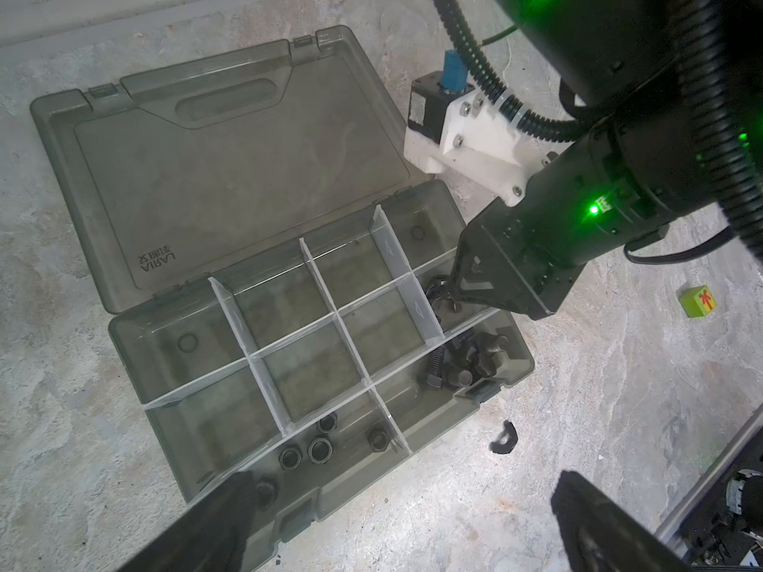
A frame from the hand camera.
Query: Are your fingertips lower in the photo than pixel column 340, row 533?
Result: no
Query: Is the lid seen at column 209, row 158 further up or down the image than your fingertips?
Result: up
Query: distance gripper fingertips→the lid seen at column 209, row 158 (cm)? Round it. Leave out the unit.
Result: 34
